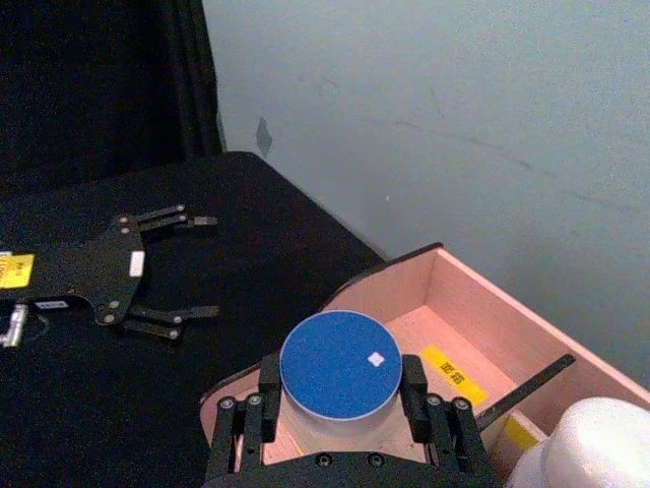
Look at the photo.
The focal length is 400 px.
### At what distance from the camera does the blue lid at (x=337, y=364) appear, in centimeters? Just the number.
15.4

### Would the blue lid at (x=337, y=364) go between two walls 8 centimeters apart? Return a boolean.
True

